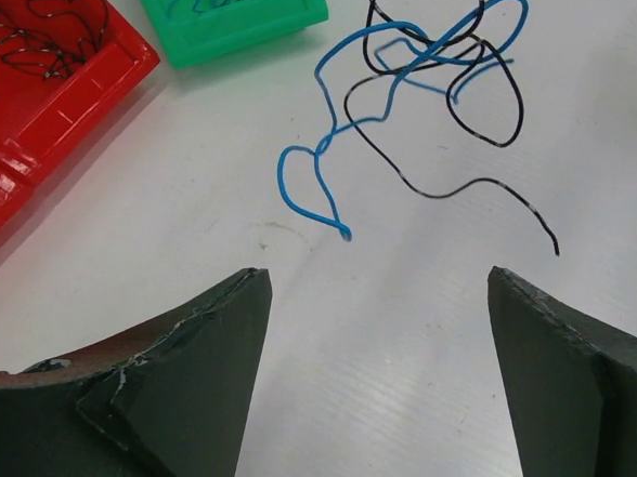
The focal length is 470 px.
### Looking at this frame, should the TCP go left to align with the green plastic bin at pixel x=205, y=34?
yes

### Looking at the image, does the red two-part bin at pixel x=7, y=114 sit to the right of the end effector?
no

### Compute the distance along the gripper's forward axis from the finger tips to the red two-part bin at pixel x=7, y=114.
7.3 inches

### Report the distance the green plastic bin at pixel x=205, y=34 lies ahead of the fingertips along the gripper's heading.
8.7 inches

